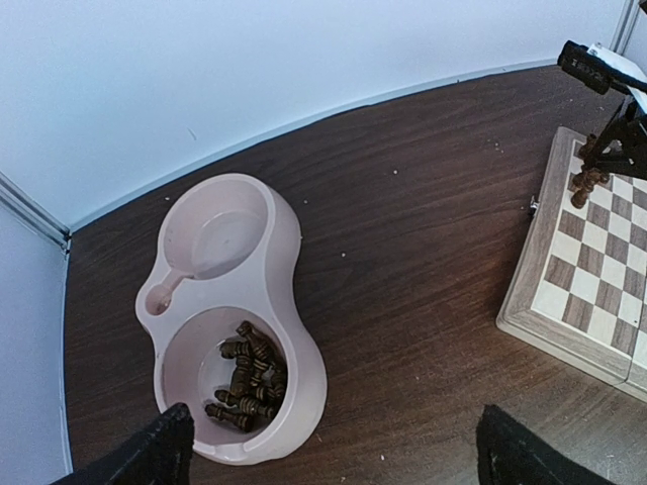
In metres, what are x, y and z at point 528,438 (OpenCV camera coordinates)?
(0.050, 0.047, 0.068)

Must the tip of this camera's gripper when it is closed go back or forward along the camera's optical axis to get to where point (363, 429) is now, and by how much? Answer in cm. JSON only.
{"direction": "forward", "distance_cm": 17.3}

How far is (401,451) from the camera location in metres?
0.25

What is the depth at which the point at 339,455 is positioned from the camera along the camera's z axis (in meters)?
0.26

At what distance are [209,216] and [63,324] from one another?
0.28 meters

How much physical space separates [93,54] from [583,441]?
0.66 meters

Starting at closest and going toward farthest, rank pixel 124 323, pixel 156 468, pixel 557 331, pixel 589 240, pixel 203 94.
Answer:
1. pixel 156 468
2. pixel 557 331
3. pixel 589 240
4. pixel 124 323
5. pixel 203 94

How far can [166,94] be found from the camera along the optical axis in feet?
1.24

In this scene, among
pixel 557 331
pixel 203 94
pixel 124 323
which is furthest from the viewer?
pixel 203 94

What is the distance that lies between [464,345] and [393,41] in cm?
40.4

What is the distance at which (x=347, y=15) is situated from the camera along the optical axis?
14.37 inches

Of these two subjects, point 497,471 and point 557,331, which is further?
point 557,331

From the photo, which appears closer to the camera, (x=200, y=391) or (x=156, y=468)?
(x=156, y=468)

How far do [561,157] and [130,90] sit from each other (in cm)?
54.4

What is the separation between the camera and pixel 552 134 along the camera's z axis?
0.39 meters

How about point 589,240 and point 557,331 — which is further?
point 589,240

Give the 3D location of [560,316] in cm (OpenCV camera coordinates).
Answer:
(20.5, 5.8, 25.6)

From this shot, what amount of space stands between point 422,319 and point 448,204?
135mm

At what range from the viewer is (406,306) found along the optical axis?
0.31 metres

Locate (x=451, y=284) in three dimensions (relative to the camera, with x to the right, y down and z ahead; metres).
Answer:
(0.115, 0.031, 0.316)

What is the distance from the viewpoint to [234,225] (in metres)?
0.38

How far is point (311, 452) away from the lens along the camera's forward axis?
263 mm

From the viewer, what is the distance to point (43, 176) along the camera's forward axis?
38.5cm

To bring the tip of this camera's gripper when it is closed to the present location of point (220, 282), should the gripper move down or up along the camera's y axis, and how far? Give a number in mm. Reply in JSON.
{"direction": "up", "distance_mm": 25}

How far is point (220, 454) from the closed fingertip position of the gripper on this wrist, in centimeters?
19.6

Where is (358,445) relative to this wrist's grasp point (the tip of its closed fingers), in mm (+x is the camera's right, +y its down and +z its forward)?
(21, 113, 168)

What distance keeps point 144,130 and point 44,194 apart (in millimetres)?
215
